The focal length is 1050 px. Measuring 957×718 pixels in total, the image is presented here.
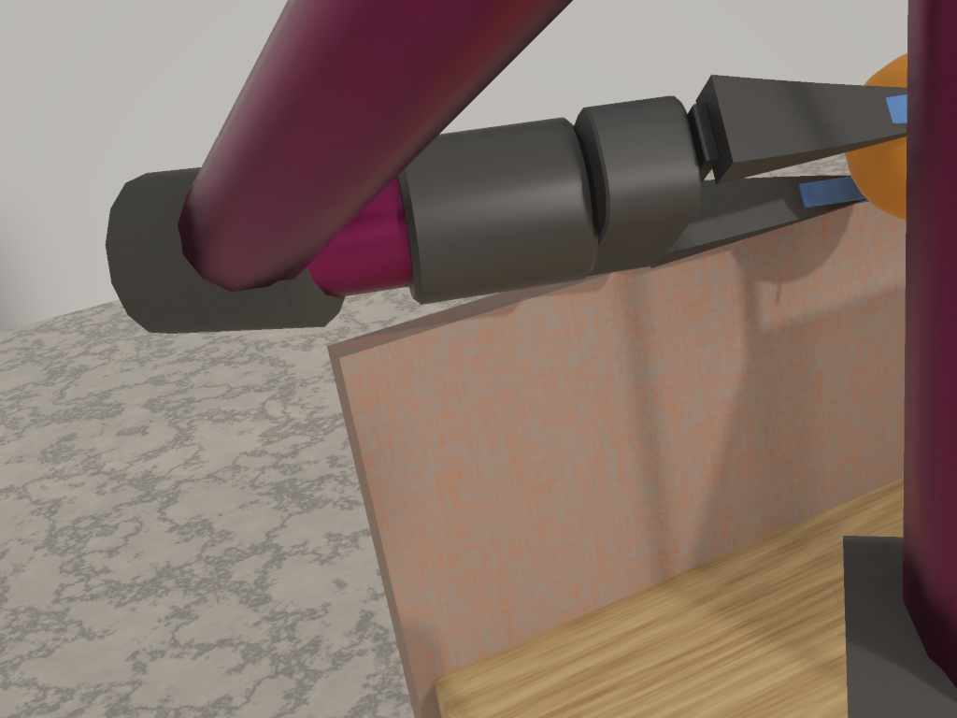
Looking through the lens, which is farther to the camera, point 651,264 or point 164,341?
point 164,341

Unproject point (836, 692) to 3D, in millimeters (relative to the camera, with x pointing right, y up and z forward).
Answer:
(169, -157, 494)

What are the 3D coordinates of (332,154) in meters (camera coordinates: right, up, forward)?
(-0.039, 0.054, 0.279)

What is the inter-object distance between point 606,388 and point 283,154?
28.6 cm

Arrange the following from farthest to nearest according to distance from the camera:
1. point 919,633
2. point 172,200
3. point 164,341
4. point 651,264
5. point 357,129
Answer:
point 164,341 → point 651,264 → point 172,200 → point 357,129 → point 919,633

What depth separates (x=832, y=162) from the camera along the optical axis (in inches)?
176.65

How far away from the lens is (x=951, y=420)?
161 millimetres

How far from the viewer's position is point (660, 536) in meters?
0.584

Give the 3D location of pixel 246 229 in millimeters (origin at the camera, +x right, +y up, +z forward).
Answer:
(-76, 43, 344)

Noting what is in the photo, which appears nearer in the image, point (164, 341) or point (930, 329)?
point (930, 329)

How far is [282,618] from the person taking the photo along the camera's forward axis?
80.81 inches

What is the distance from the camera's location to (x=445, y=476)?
51.5 cm

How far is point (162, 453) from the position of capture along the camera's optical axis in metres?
2.854

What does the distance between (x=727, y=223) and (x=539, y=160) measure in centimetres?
12.7

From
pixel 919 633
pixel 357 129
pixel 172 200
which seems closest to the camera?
pixel 919 633

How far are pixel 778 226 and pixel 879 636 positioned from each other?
1.092ft

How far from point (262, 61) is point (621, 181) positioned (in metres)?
0.163

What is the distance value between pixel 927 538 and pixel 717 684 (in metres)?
0.356

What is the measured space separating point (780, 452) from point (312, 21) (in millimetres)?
439

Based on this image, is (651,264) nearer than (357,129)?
No

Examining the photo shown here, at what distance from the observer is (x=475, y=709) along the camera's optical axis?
52.3cm

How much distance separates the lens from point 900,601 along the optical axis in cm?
20.4

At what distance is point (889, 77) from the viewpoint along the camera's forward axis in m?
0.452
